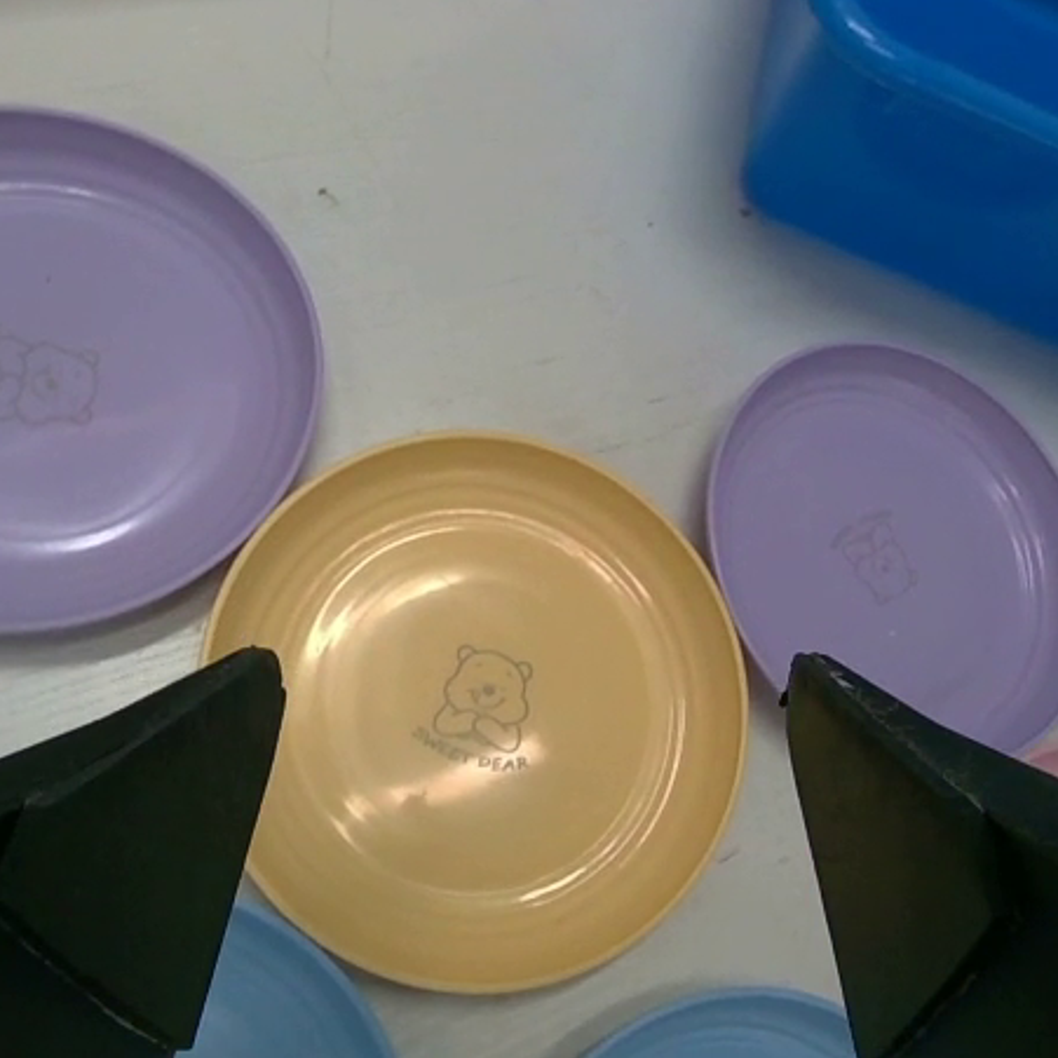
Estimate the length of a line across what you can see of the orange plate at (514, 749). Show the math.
Physical span ~ 19.8 cm
Edges: (427, 437), (540, 983)
Span in pixels = sqrt((540 - 427)**2 + (983 - 437)**2) = 558 px
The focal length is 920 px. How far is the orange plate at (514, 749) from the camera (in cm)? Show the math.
Depth = focal length * physical span / span in pixels = 920 * 19.8 / 558 = 32.6 cm
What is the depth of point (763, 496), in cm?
41.2
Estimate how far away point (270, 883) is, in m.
0.288
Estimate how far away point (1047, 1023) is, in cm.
6.8
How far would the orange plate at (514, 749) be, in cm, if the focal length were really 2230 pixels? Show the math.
Depth = focal length * physical span / span in pixels = 2230 * 19.8 / 558 = 79.1 cm
